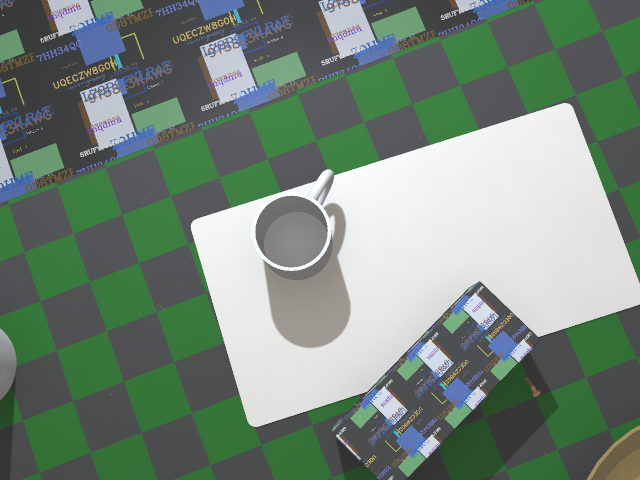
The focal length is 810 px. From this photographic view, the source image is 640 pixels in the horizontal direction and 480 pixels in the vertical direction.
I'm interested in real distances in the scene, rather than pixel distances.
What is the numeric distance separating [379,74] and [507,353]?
30.6 centimetres

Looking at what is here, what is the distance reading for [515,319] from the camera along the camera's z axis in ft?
2.317

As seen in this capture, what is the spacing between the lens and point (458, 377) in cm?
70.0

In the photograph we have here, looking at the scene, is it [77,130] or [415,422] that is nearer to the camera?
[415,422]

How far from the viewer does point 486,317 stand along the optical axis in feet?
2.321

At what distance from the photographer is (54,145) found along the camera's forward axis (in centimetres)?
149.5

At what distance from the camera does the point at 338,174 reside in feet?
2.629

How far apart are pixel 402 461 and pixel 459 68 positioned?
1.274ft

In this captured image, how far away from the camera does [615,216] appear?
0.788 meters

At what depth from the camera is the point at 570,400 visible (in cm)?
76.3

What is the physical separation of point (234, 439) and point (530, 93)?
0.446m

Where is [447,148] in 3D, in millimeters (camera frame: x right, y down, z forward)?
(126, -90, 802)

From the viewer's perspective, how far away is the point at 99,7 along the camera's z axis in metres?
1.533

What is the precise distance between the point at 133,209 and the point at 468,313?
34.2 centimetres

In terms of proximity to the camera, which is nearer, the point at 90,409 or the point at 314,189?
the point at 314,189

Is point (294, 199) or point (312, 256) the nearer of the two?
point (294, 199)

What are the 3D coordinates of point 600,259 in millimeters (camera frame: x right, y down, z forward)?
(270, 19, 781)
